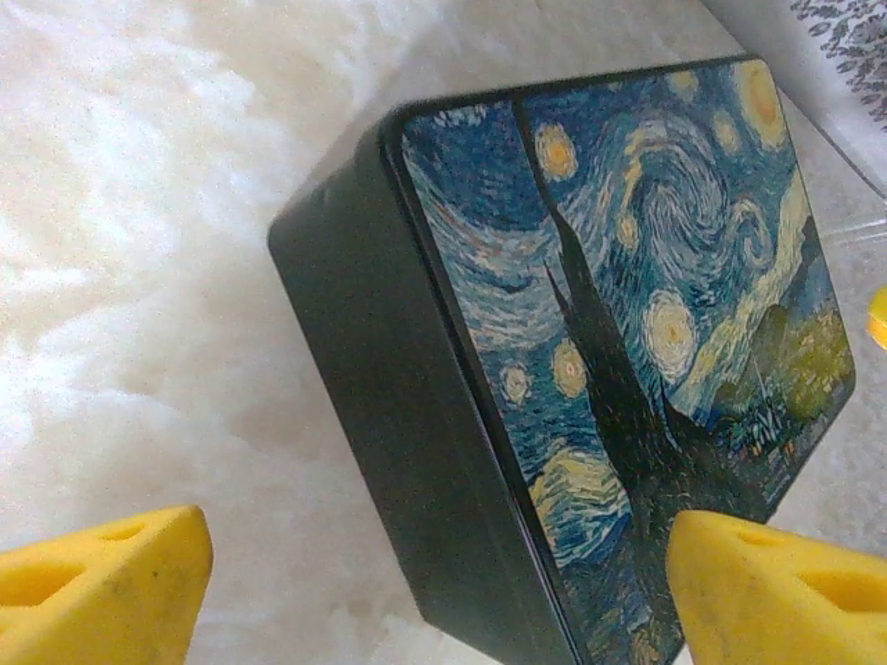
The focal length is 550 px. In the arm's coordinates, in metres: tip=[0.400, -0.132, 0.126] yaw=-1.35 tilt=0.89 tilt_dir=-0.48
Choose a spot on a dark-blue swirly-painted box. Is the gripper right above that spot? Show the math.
Dark-blue swirly-painted box: at (559, 287)
Spot straight below the gripper: (233, 488)
Offset right in the picture ≈ 0.058 m
Offset up in the picture ≈ 0.059 m
Picture right, in the arm's axes = (cos(yaw), sin(yaw)) = (cos(-1.35), sin(-1.35)) = (0.219, -0.976)
Picture up, in the arm's axes = (-sin(yaw), cos(yaw)) = (0.976, 0.219)
Move = offset right × picture right + offset up × picture up = 0.058 × (0.219, -0.976) + 0.059 × (0.976, 0.219) = (0.070, -0.044) m
Goal = tip + move = (0.400, -0.132) + (0.070, -0.044) = (0.470, -0.176) m
Length of the move = √(0.070² + (-0.044)²) = 0.083 m
Lined up (within 0.02 m)? 0.083 ≥ 0.02, so no
